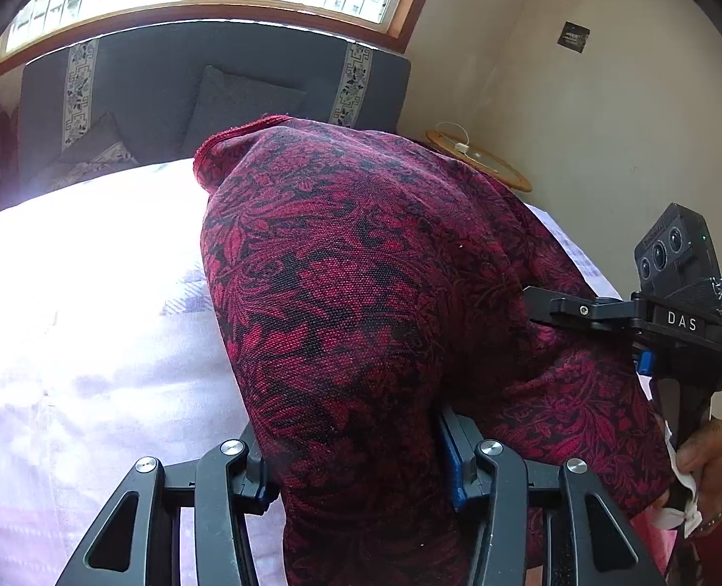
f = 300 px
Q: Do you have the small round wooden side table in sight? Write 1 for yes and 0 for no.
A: 1
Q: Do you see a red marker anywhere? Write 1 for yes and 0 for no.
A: 0
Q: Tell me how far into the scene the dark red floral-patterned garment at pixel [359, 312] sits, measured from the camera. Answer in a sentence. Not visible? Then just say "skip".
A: It's about 8.4 cm away.
